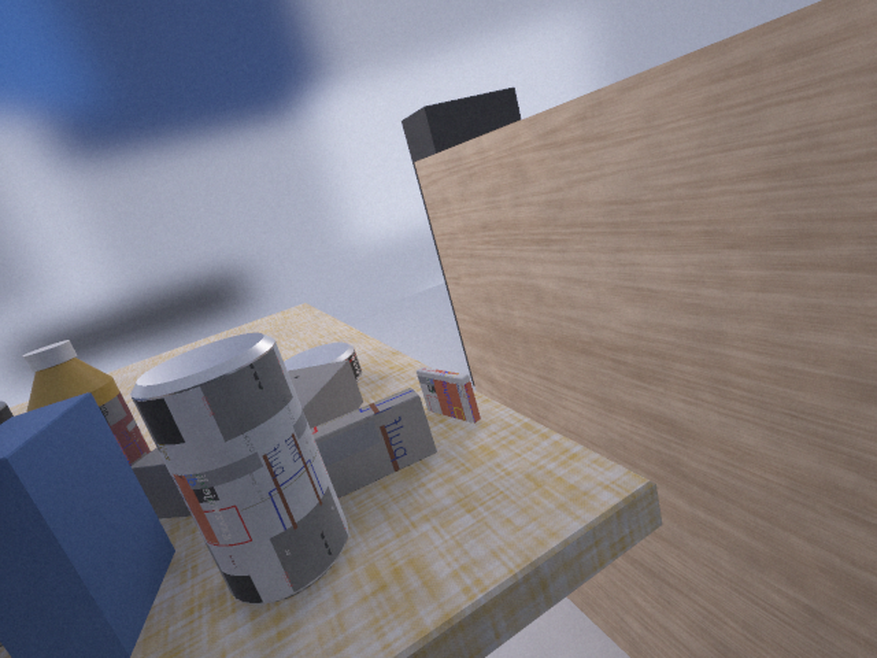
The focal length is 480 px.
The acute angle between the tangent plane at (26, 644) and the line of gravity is 0 deg.
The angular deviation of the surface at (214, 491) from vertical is 0 deg.
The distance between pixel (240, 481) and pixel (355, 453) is 3.8 inches.
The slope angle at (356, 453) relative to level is 90 deg.
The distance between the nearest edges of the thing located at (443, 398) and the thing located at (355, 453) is 1.2 inches.
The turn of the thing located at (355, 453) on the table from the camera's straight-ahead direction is 73 deg.
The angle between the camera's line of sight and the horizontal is 17 deg.
